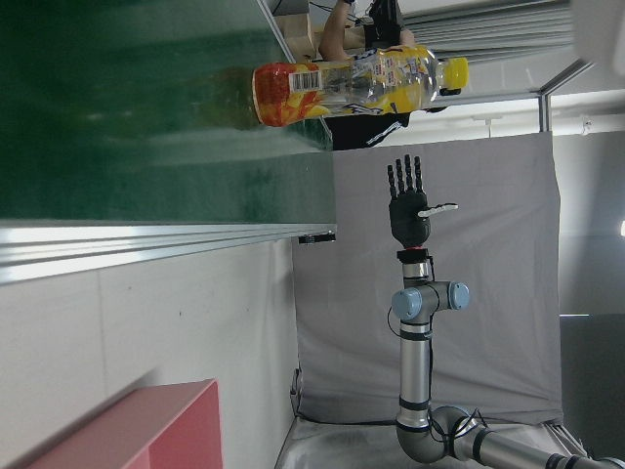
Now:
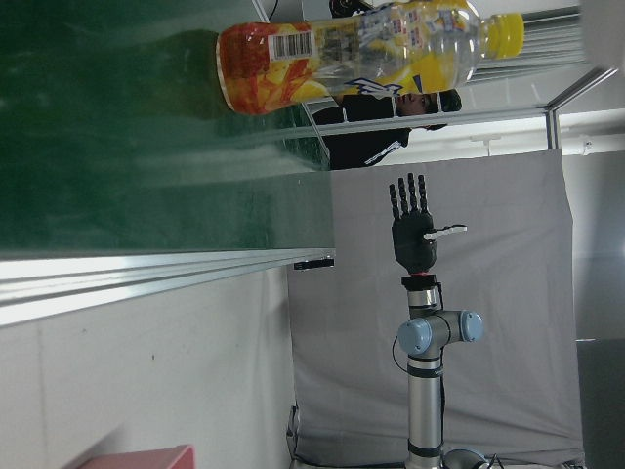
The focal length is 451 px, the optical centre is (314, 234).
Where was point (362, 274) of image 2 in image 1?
[362, 248]
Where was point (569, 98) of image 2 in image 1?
[560, 83]
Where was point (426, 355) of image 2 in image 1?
[416, 320]
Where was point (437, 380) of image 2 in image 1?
[426, 343]
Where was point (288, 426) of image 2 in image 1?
[292, 386]
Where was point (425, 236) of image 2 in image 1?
[419, 214]
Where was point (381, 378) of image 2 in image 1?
[377, 344]
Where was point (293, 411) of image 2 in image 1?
[296, 373]
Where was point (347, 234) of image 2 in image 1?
[348, 210]
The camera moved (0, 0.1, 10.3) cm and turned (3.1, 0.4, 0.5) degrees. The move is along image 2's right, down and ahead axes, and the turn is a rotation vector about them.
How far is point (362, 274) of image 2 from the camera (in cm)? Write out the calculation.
Same point in image 1: (362, 248)
Lens distortion: small
Without the rotation = (362, 248) rotated by (-3.1, -0.4, -0.5) degrees = (359, 272)
Disparity in x = 359 − 362 = -3 px, too small to triangulate
Depth ≈ 151.5 cm
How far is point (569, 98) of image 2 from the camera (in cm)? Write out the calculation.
Same point in image 1: (560, 83)
Lens distortion: small
Without the rotation = (560, 83) rotated by (-3.1, -0.4, -0.5) degrees = (551, 108)
Disparity in x = 551 − 569 = -18 px
Pixels from centre = 551 − 314 = 237 px
Depth = (focal length × move right − pixels from centre × move ahead) / disparity = (451 × 0 − 237 × 10.3) / (-18) = (0 − 2441.1) / (-18) = -2441.1 / (-18) = 135.6 cm
